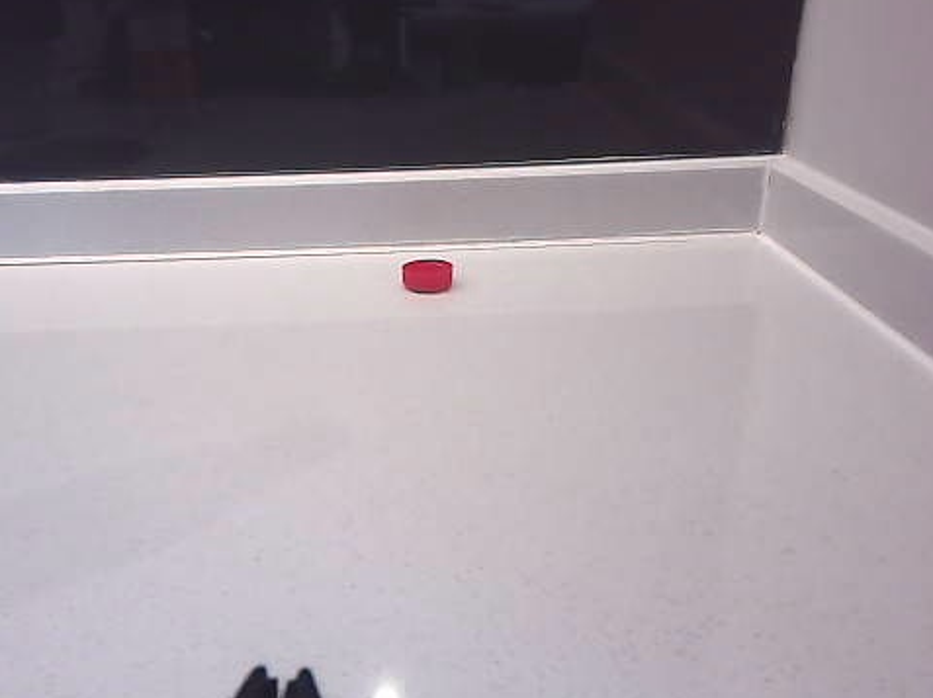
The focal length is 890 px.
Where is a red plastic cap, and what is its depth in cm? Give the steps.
Pixel: (427, 276)
Opposite edges: (401, 276), (452, 276)
Apparent size = 452 - 401 = 51 px
Actual size ≈ 3.2 cm
Distance from the camera = focal length · actual size / apparent size = 890 · 3.2 / 51 = 55.8 cm
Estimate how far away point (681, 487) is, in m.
0.35
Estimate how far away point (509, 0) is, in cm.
59.8
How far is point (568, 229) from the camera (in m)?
0.65
